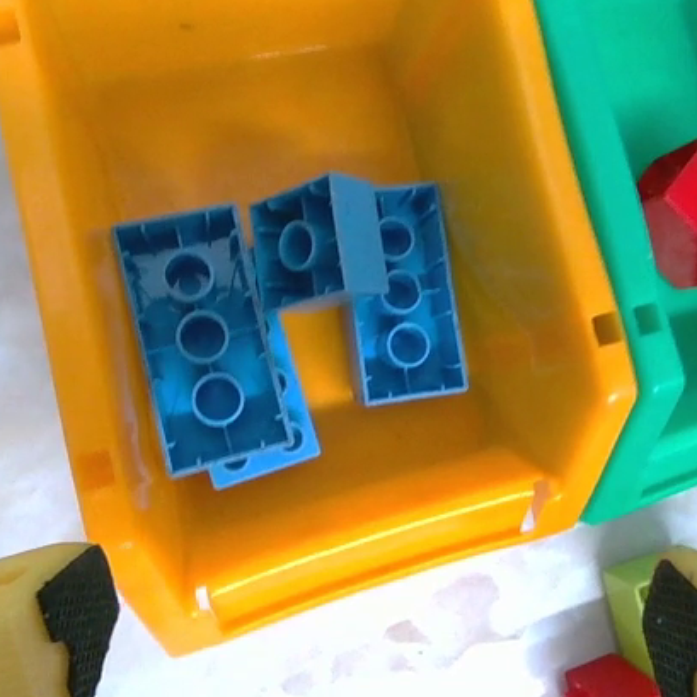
Going sideways, which direction moves the gripper toward the blue bricks at column 205, row 350: right or left?
=> left
moving the gripper 20 cm forward: do the fingertips end up past the blue bricks at column 205, row 350? (yes/no)
=> yes
